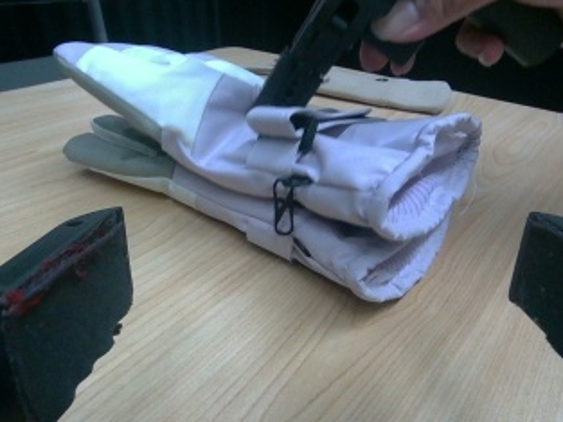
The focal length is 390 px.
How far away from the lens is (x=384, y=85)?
0.43 metres

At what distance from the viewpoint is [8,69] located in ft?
3.14

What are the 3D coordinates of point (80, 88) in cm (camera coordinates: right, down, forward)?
(-23.2, -14.1, 44.8)

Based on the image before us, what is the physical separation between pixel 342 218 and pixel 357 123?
5.5 centimetres

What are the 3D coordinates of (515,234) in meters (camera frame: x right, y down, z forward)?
(0.134, 0.013, 0.221)

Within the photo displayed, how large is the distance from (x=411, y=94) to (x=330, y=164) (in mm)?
284

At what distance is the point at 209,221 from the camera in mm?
229

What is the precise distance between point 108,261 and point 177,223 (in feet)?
0.50

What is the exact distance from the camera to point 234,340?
159mm

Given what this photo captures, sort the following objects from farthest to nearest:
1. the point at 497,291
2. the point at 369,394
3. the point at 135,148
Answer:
the point at 135,148 → the point at 497,291 → the point at 369,394

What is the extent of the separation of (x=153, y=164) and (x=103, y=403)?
0.472ft

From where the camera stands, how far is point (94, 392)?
0.14 meters

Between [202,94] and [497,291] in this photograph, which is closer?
[497,291]

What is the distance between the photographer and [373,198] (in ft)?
0.50

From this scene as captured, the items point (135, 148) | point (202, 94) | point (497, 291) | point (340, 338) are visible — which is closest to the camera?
point (340, 338)

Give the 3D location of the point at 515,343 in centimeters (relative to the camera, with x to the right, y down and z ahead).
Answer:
(9.6, 5.5, 15.8)

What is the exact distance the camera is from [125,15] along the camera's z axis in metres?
1.01

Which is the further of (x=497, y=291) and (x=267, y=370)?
(x=497, y=291)

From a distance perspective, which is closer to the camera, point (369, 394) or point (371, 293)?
point (369, 394)

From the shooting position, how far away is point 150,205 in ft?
0.80

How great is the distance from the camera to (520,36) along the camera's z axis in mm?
180

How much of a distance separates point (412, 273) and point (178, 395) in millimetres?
113

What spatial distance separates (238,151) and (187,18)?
39.63 inches
